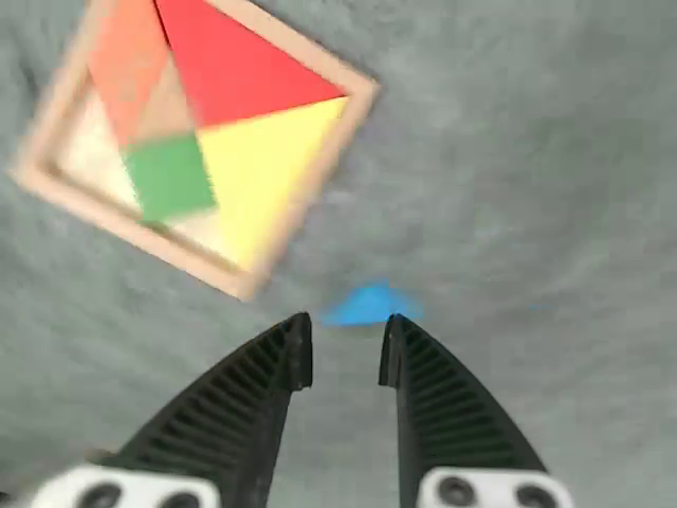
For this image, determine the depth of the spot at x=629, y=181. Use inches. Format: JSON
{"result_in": 9.8}
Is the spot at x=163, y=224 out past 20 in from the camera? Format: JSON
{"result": false}
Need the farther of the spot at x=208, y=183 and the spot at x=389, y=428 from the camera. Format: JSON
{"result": "spot at x=389, y=428"}
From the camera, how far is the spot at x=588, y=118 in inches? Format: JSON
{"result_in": 9.3}
